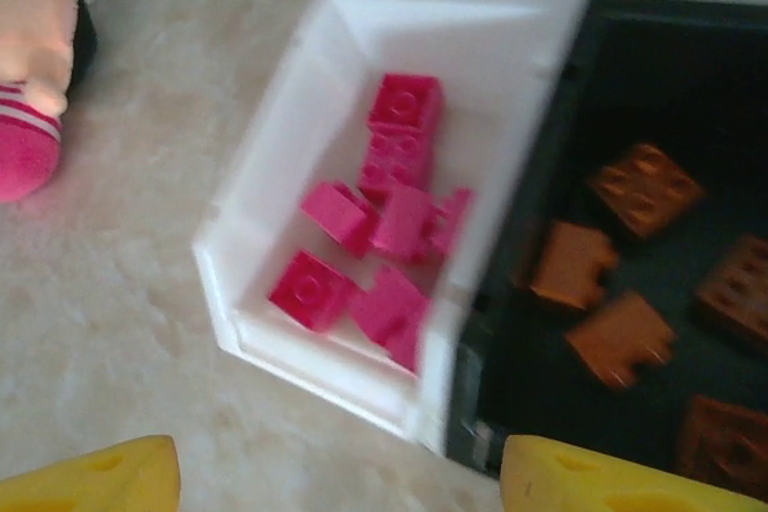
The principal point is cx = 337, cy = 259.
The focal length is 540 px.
Estimate the position of the pink plush doll with respect to the gripper's fingertips: three numbers x, y, z in inches, camera axes x right, y down, z forward. (-9.3, -6.7, 11.2)
If the gripper had to move its fingertip point to the magenta bricks, what x, y, z displacement in inches along the camera axes (x right, y down, z forward) would that be? (0.8, -2.1, 6.3)
